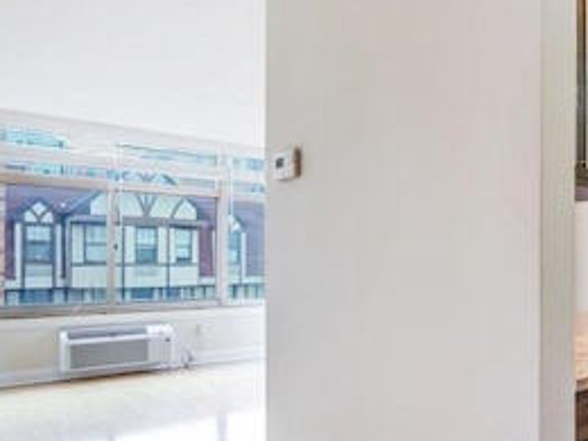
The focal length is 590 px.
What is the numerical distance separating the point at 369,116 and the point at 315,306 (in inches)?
25.3

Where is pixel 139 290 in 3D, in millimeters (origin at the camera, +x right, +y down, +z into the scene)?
(-1652, 846, 7487)

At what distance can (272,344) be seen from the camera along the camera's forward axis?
2.17m

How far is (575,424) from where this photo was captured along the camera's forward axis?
1224 mm

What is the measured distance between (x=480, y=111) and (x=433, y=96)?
18 centimetres

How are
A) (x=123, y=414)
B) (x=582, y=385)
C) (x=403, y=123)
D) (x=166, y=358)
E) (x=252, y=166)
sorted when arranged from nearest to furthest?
1. (x=582, y=385)
2. (x=403, y=123)
3. (x=123, y=414)
4. (x=166, y=358)
5. (x=252, y=166)

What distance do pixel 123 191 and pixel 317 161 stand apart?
5.79m

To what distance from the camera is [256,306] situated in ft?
25.9

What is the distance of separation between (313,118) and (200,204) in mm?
5997

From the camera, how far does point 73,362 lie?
6535 millimetres

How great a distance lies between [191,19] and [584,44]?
113 inches

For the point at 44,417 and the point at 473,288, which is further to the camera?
the point at 44,417

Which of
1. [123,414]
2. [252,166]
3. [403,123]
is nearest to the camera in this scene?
[403,123]

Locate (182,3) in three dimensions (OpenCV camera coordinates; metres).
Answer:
(-0.57, -1.23, 3.79)

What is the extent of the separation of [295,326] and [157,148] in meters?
5.90

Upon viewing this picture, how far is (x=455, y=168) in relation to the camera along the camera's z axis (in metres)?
1.42

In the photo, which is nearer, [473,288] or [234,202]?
[473,288]

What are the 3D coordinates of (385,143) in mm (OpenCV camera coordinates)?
(270, -213, 1668)

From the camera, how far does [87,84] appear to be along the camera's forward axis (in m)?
5.71

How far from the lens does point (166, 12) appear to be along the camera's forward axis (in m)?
3.95

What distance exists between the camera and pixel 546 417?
116 centimetres

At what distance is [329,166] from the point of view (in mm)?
1923

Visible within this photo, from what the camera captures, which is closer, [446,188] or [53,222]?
[446,188]
